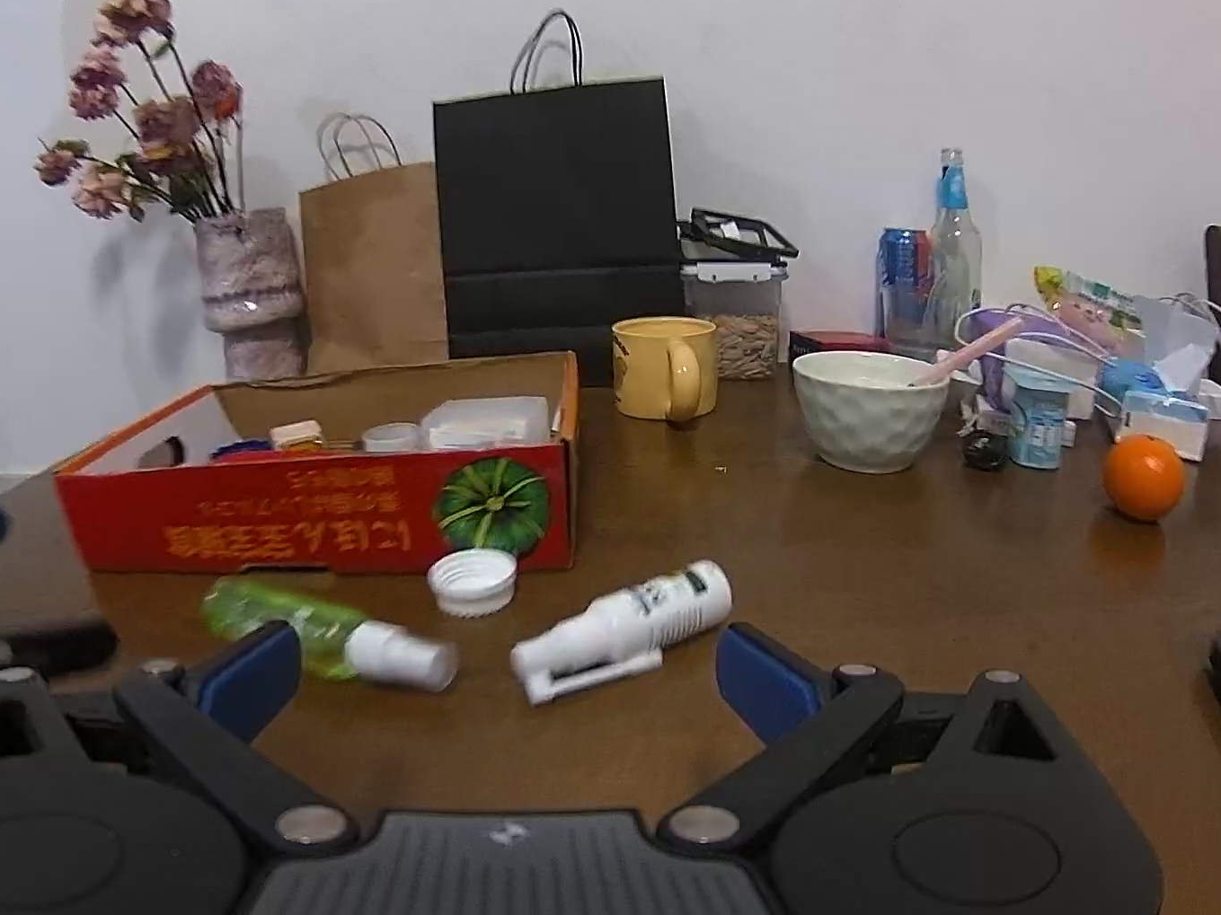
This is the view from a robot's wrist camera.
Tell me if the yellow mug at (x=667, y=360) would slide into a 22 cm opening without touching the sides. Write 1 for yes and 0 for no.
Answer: 1
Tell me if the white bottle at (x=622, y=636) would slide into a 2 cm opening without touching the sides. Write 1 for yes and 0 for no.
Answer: 0
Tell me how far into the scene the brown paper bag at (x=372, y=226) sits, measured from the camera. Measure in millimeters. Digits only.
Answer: 742
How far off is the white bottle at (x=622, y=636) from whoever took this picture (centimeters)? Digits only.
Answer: 25.5
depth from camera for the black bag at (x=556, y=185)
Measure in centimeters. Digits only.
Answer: 63.4
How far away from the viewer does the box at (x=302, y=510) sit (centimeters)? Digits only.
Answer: 34.0
